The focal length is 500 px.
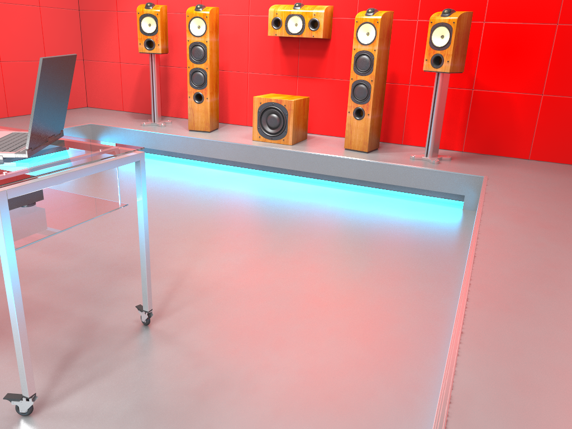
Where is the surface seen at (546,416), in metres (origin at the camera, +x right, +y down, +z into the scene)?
(0.61, 0.47, 1.15)

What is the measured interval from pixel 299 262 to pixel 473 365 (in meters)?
1.26

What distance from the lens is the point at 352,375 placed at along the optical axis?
166cm

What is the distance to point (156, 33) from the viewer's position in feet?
14.8

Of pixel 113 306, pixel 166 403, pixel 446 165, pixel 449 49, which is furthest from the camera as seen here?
pixel 446 165

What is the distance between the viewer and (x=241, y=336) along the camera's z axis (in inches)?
72.8

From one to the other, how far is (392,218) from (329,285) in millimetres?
1090

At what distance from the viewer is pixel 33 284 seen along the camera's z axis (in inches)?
84.9

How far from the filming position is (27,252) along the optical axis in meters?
2.46

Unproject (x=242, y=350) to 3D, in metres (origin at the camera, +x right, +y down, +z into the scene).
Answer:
(-0.15, 0.49, 1.77)

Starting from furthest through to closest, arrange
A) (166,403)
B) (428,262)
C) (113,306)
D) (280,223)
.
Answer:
(280,223), (428,262), (113,306), (166,403)

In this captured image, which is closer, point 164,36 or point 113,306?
point 113,306

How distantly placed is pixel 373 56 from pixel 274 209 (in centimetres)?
138

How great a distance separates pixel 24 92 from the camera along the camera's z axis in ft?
15.6

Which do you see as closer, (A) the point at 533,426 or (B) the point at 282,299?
(A) the point at 533,426

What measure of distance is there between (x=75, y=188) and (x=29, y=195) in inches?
76.8

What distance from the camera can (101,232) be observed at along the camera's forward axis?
9.00 ft

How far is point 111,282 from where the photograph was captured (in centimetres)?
220

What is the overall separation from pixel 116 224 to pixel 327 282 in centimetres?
134

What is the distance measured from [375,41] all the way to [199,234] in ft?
6.41

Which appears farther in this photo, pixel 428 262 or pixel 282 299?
pixel 428 262

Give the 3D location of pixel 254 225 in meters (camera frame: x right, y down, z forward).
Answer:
(-0.19, 0.07, 2.95)

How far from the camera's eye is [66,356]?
1.69m
